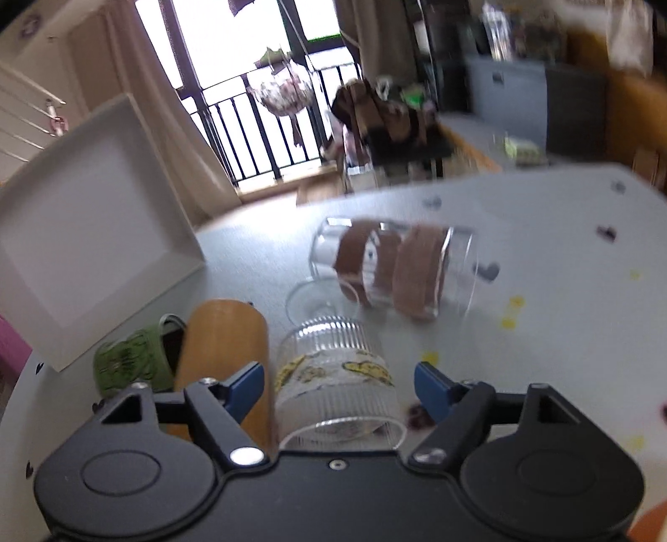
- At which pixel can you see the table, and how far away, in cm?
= [565, 292], 23.4 centimetres
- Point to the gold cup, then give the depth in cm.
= [225, 346], 20.0 centimetres
